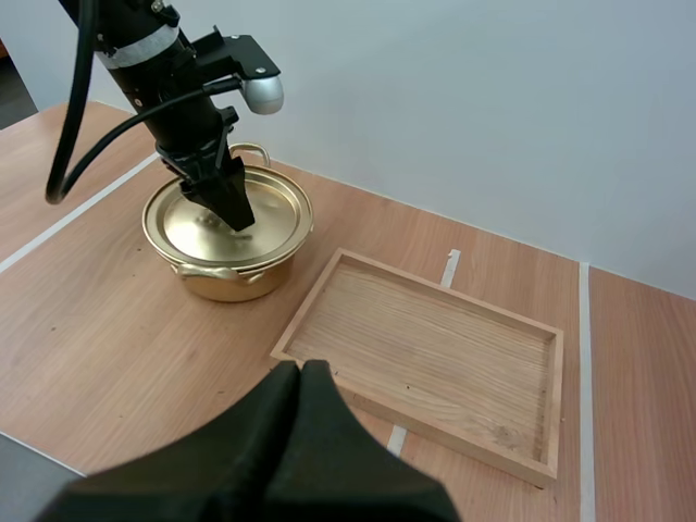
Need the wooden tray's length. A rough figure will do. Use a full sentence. End to end, the wooden tray spans about 258 millimeters.
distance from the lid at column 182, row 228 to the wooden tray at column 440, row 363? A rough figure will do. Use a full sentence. The lid at column 182, row 228 and the wooden tray at column 440, row 363 sit about 286 millimeters from each other.
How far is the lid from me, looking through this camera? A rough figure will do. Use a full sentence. By my estimate, the lid is 412 millimeters from the camera.
